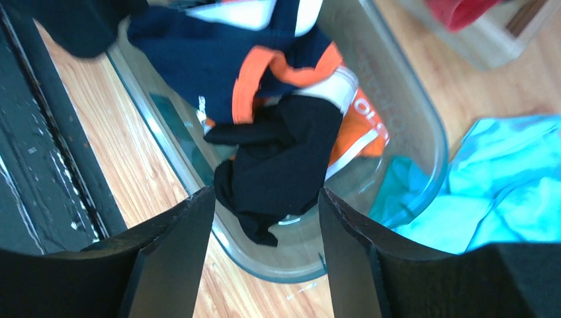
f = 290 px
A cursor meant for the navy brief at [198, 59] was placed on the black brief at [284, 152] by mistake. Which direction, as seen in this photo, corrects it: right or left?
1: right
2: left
2

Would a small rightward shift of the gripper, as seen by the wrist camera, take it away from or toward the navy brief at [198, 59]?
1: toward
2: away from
2

